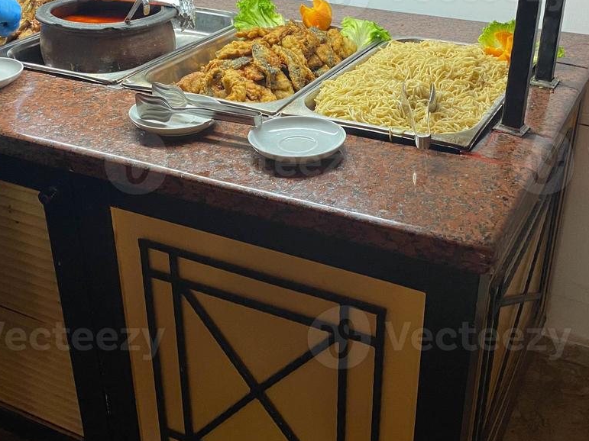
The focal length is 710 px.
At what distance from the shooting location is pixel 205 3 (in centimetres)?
218

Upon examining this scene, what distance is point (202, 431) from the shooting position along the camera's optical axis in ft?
5.22

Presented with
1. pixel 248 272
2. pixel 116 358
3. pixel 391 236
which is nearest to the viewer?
pixel 391 236

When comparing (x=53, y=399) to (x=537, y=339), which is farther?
(x=537, y=339)

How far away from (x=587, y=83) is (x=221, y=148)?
3.41 feet

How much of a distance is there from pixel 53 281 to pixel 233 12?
3.10 ft

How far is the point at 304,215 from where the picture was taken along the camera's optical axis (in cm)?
117

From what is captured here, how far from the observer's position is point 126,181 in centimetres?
133

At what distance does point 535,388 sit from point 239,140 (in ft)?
4.32

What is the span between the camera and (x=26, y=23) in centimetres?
200

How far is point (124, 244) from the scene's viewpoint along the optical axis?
4.74 ft

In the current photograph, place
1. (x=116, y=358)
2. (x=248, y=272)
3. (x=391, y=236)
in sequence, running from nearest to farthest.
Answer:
1. (x=391, y=236)
2. (x=248, y=272)
3. (x=116, y=358)

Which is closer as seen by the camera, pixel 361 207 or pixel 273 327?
pixel 361 207

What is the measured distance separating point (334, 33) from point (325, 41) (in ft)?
0.18

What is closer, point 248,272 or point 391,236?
point 391,236

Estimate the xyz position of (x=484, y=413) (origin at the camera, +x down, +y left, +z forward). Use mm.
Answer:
(418, -413, 1552)

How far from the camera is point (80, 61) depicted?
1.70 m

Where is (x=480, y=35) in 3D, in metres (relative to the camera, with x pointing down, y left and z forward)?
(-0.51, -0.51, 1.91)

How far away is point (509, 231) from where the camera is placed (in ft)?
3.74

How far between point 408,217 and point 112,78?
85cm

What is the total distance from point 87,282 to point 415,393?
0.73 meters

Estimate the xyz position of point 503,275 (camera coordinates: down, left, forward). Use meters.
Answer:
(0.10, -0.38, 1.29)

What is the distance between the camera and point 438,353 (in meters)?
1.20
